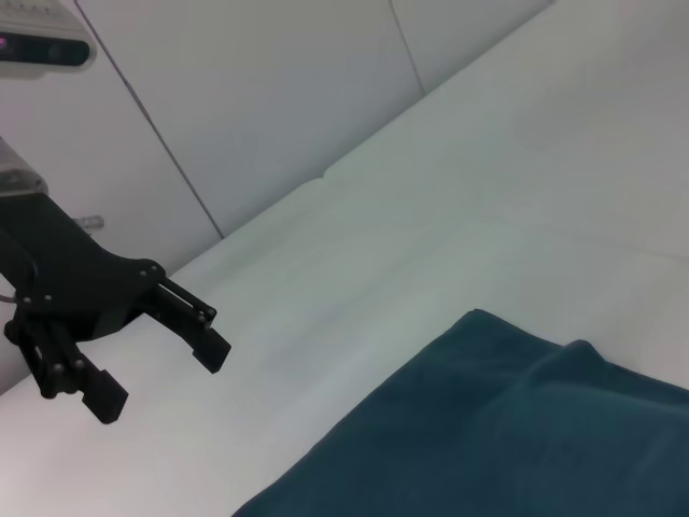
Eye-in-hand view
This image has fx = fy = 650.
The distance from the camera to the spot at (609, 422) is 0.374 m.
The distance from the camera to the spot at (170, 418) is 0.575 m.
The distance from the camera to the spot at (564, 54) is 0.882 m.
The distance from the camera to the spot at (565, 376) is 0.417 m.
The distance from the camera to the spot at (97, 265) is 0.374 m.
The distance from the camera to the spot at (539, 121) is 0.746 m.
